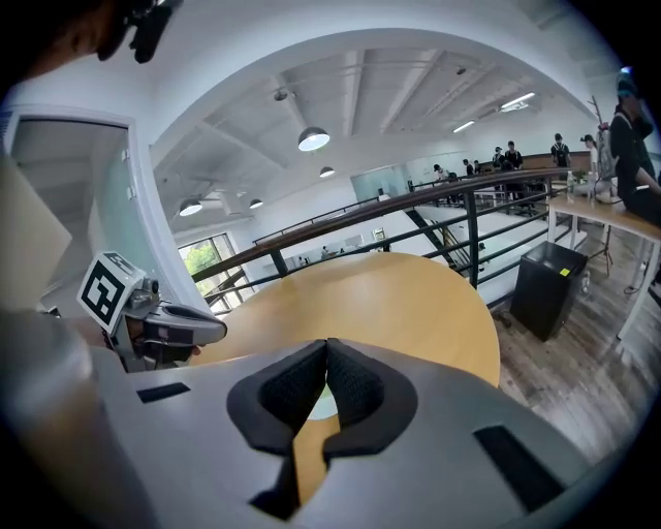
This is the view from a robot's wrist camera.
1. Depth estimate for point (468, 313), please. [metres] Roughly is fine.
0.3
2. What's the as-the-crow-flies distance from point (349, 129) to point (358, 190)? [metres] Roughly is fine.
2.6
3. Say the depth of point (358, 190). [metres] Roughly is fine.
6.8
